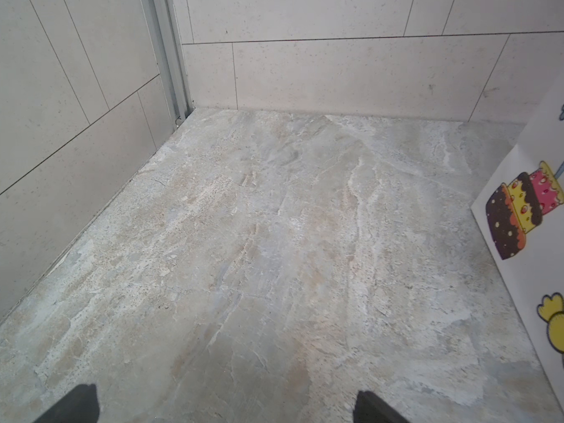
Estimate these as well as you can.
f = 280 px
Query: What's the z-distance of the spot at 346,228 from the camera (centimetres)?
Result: approximately 25 centimetres
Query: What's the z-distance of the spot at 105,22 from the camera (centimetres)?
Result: approximately 32 centimetres
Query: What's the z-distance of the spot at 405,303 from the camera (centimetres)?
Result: approximately 21 centimetres
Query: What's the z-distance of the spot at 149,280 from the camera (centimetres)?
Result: approximately 21 centimetres
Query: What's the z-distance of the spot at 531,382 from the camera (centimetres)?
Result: approximately 17 centimetres
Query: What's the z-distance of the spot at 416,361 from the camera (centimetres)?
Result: approximately 18 centimetres
